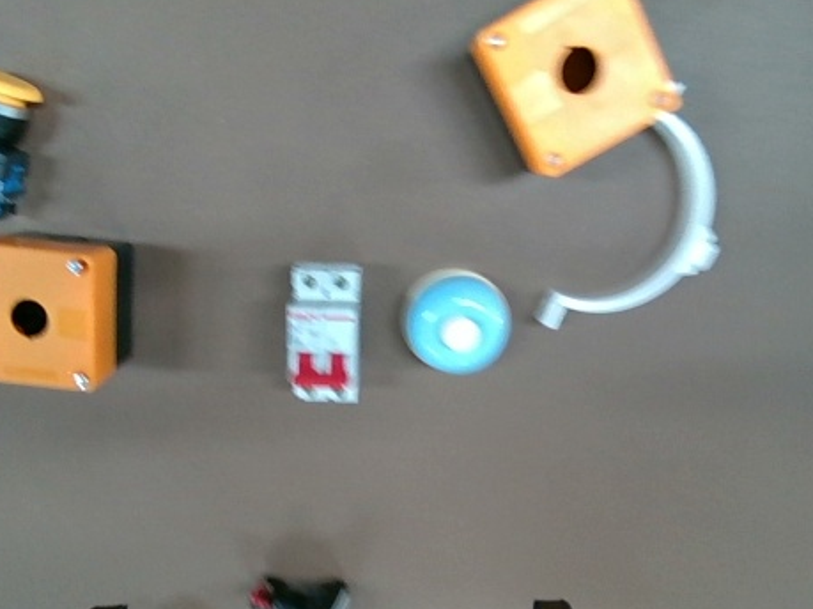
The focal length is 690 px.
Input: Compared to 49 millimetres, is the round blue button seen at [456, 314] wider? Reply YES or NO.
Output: YES.
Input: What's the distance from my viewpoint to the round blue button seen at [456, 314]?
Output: 393 millimetres, roughly.
